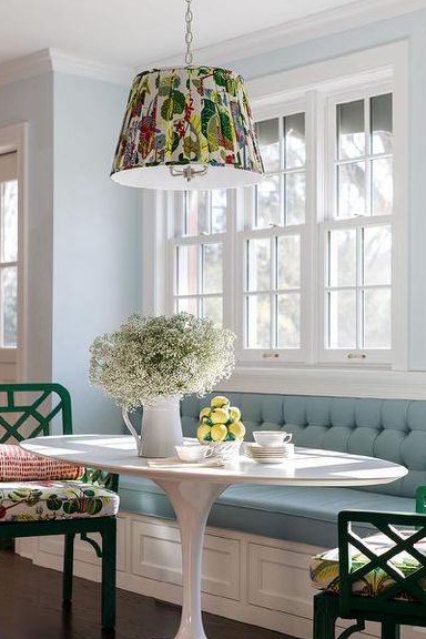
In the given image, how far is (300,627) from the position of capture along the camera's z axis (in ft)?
12.6

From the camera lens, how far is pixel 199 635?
3.35 meters

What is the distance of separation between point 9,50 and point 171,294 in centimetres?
157

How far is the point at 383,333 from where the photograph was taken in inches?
186

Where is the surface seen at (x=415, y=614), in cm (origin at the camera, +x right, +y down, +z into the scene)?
(49, 72, 247)

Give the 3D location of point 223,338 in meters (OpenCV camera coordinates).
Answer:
(0.03, 0.06, 3.34)

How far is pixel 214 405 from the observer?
127 inches

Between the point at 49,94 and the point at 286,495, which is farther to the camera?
the point at 49,94

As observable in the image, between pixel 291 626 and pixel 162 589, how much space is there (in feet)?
2.54

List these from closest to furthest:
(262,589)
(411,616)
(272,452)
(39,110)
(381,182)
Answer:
1. (411,616)
2. (272,452)
3. (262,589)
4. (381,182)
5. (39,110)

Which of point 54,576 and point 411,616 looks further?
point 54,576

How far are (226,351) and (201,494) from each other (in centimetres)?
47

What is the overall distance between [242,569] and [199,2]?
255 cm

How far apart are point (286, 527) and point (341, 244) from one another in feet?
5.26

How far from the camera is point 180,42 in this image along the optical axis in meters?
5.36

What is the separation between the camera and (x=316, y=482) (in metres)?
2.68

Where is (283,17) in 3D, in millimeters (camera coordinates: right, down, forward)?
(338, -1448, 4936)

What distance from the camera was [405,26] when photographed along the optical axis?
4565 mm

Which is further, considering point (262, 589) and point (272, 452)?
point (262, 589)

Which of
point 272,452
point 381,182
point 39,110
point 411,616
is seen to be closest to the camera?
point 411,616

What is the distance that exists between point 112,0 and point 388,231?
1.65m

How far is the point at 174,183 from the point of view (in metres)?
3.54

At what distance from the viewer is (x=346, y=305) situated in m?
4.89
